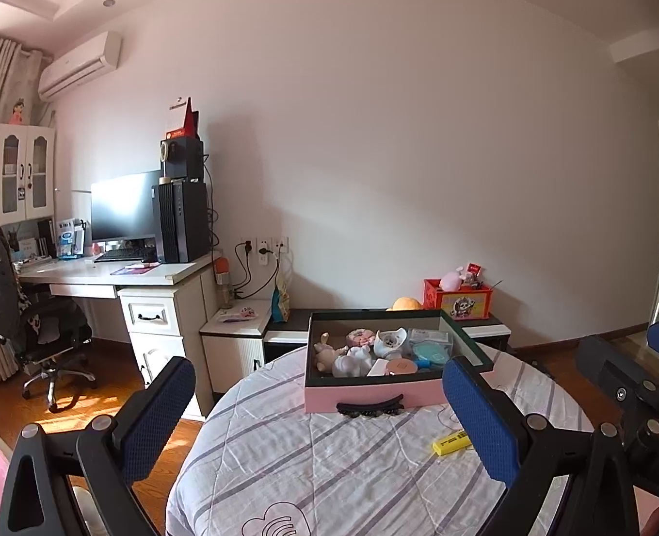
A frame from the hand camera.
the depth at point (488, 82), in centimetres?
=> 134.7 centimetres
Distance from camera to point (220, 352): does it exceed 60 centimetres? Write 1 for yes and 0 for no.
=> 1
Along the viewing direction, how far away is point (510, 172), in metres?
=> 1.455 metres
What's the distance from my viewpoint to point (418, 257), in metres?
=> 1.557 metres
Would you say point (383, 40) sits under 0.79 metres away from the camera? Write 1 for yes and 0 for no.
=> 0
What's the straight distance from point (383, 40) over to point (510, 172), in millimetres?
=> 1053 millimetres
